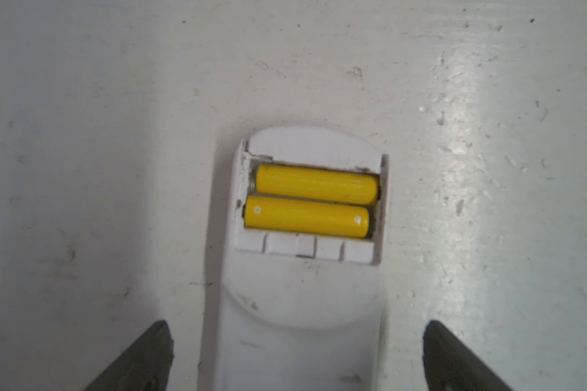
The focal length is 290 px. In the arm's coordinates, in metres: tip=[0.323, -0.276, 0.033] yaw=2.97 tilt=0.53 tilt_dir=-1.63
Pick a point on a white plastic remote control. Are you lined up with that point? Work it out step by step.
White plastic remote control: at (299, 336)
Spot straight below the gripper: (292, 330)
Offset right in the image ≈ 0.002 m
Offset up in the image ≈ -0.002 m
Image right, in the arm's axes = (cos(yaw), sin(yaw)) = (cos(2.97), sin(2.97)) = (-0.985, 0.171)
Image up, in the arm's axes = (-sin(yaw), cos(yaw)) = (-0.171, -0.985)
Move = offset right × image right + offset up × image up = 0.002 × (-0.985, 0.171) + (-0.002) × (-0.171, -0.985) = (-0.002, 0.002) m
New position = tip + move = (0.323, -0.276) + (-0.002, 0.002) = (0.321, -0.274) m
Length of the move = √((-0.002)² + 0.002²) = 0.003 m
Lined up (within 0.02 m)? 0.003 < 0.02, so yes
